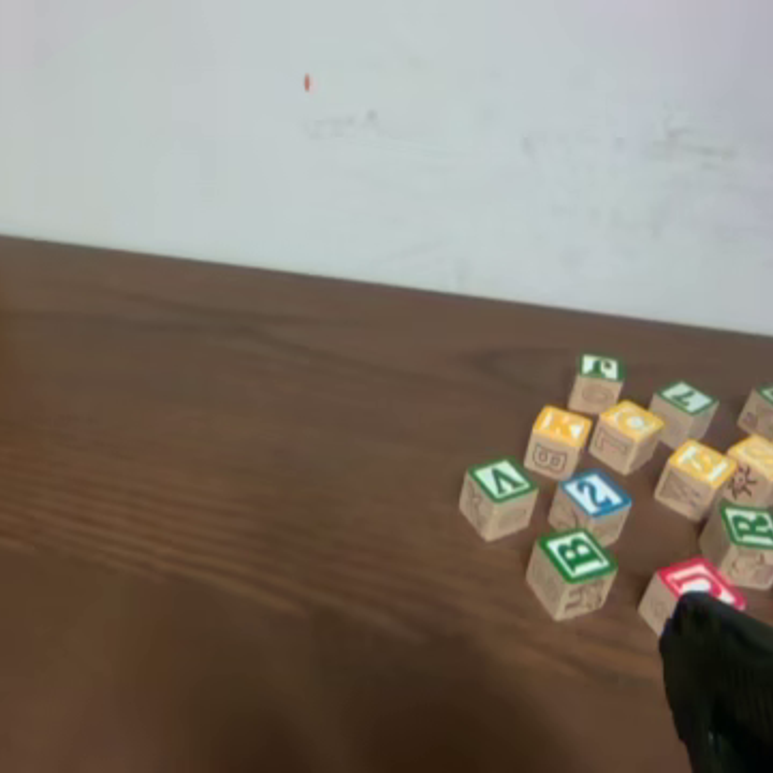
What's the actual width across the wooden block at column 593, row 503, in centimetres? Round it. 4
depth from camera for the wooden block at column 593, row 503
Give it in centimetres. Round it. 37
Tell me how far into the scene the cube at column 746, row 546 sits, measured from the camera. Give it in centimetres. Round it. 35
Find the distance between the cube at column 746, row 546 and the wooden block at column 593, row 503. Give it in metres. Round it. 0.07
